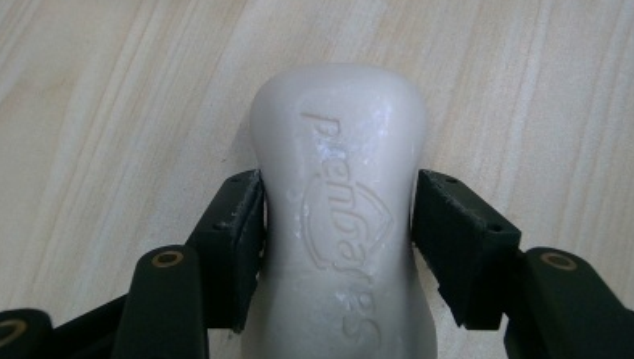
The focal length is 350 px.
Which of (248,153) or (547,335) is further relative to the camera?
(248,153)

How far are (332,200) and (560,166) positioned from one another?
0.089 meters

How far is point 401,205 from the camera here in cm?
8.3

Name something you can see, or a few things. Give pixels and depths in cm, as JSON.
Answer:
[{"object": "white soap bar", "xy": [341, 224], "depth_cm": 7.7}]

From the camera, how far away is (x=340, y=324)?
0.072 metres

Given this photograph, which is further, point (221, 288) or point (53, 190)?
point (53, 190)

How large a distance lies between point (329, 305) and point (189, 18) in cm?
11.5

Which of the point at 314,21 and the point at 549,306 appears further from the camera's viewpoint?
the point at 314,21

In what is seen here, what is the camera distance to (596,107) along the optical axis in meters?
0.121

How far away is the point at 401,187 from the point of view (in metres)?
0.083

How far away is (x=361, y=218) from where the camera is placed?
78mm

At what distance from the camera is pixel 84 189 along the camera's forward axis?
0.120 metres

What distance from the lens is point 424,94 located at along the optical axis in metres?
0.123

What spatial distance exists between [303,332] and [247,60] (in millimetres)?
95

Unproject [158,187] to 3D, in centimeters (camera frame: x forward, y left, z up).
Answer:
(11.9, 5.5, -0.3)

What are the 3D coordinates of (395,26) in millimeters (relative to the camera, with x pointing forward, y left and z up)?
(127, -28, 56)

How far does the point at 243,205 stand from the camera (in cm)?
7.8
